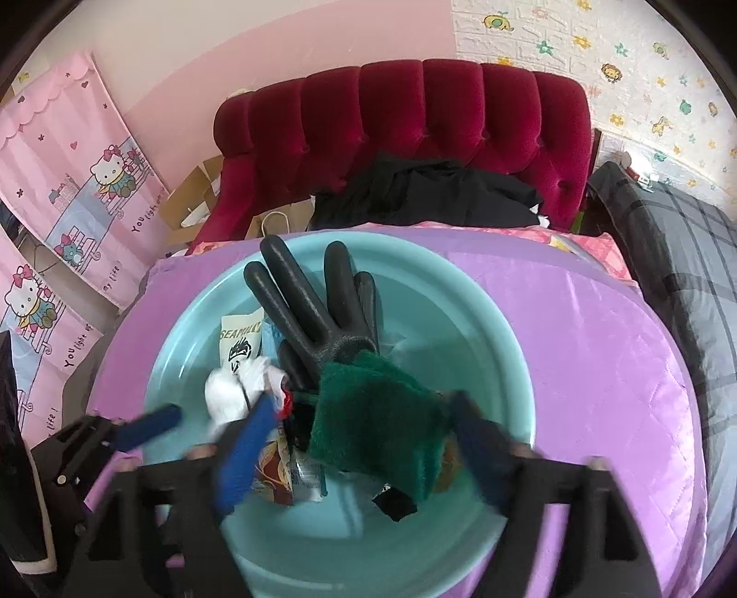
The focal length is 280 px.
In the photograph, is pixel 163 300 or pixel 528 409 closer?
pixel 528 409

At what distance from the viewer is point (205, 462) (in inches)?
2.77

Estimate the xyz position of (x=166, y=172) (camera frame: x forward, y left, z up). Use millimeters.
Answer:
(1022, 990, 736)

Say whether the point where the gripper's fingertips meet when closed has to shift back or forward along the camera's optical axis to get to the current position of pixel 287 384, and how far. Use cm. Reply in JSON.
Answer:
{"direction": "forward", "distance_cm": 3.5}

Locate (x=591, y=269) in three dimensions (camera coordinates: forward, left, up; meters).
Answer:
(0.250, -0.267, 0.059)

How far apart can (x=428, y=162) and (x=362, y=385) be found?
2.098 ft

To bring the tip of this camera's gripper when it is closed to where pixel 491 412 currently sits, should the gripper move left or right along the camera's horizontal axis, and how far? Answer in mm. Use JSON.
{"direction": "right", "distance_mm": 73}

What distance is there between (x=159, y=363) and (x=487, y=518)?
0.25m

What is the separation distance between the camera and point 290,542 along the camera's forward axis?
16.1 cm

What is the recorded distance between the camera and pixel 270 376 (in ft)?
0.51

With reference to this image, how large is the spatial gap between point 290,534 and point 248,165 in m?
1.00

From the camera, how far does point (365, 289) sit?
18.6cm

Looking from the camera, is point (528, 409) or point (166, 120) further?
point (166, 120)

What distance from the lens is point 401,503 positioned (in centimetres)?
16.7

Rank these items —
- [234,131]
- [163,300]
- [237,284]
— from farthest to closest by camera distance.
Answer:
[234,131]
[163,300]
[237,284]

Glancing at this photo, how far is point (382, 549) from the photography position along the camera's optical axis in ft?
0.47

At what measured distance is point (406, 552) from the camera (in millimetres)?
128

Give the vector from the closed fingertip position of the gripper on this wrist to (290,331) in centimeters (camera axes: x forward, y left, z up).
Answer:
(3.5, 4.4, 2.9)

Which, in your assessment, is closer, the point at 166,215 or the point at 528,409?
the point at 528,409

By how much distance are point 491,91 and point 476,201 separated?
1.208 ft

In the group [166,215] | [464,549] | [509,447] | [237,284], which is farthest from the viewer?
[166,215]

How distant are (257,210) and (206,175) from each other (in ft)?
1.64

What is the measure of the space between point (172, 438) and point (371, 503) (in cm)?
16.6

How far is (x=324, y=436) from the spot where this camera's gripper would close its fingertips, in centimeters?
3.1

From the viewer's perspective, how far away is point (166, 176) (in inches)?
41.05

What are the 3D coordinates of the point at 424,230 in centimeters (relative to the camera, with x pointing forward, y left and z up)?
(32.9, -7.5, 10.9)

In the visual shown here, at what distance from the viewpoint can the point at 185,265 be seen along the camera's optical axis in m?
0.38
